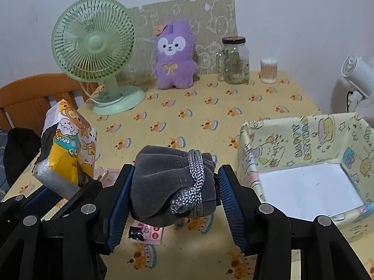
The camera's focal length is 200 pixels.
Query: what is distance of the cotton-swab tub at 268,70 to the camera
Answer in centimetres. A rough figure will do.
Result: 56 cm
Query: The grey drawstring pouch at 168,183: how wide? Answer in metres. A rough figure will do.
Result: 0.05 m
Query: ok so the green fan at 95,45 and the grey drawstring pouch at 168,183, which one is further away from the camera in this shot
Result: the green fan
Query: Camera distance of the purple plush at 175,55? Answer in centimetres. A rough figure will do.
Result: 59 cm
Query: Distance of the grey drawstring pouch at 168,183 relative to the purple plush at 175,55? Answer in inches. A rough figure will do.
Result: 21 in
